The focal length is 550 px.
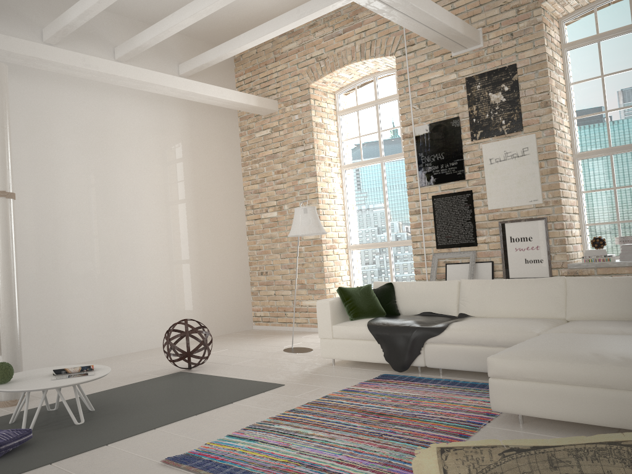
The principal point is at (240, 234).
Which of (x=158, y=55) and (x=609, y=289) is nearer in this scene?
(x=609, y=289)

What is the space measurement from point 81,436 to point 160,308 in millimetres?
4192

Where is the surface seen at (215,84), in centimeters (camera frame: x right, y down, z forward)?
(-41, -248, 912)

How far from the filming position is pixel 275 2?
25.8ft

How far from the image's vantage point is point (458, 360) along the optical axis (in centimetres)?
463

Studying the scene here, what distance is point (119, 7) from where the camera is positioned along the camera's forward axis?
7661 millimetres

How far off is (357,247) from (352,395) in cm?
444

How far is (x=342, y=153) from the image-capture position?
8742 millimetres

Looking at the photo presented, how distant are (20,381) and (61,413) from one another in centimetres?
50

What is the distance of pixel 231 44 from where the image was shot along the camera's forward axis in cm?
774

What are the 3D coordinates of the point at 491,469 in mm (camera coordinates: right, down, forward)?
(1127, 1057, 2466)

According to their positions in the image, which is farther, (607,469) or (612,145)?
(612,145)

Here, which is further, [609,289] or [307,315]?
[307,315]

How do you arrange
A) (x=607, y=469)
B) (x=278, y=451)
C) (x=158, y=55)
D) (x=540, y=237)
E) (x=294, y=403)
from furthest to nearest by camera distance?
(x=158, y=55) > (x=540, y=237) > (x=294, y=403) > (x=278, y=451) > (x=607, y=469)

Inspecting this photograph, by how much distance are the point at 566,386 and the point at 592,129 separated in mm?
4418

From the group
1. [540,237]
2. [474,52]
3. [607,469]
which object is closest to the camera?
[607,469]

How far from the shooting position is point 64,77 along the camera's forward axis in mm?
7180

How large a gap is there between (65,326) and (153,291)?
1423 mm

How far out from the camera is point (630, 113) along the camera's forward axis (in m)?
6.09

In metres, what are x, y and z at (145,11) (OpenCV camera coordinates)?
(-1.35, -3.17, 7.82)

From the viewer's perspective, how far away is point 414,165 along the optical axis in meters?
7.17

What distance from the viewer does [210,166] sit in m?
8.88

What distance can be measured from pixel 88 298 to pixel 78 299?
0.15m
